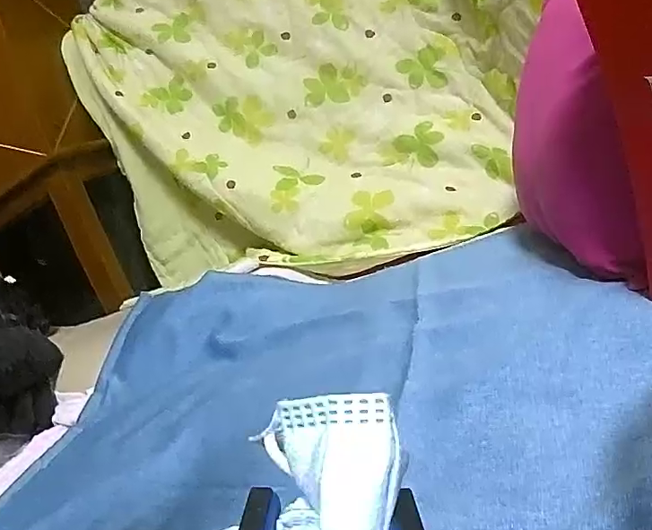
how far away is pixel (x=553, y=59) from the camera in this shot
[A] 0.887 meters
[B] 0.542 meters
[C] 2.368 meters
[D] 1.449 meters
B
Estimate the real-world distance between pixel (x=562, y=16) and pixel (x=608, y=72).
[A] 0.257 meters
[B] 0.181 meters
A
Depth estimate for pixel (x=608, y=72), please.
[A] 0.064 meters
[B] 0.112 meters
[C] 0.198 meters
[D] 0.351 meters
D
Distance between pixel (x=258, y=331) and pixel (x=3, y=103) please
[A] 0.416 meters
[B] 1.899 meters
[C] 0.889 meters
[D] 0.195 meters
C
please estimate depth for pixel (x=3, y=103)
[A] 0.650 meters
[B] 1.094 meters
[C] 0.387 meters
B
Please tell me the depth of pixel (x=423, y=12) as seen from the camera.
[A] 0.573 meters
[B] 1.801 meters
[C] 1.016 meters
C
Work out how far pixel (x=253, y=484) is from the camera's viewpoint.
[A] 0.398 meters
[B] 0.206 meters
A
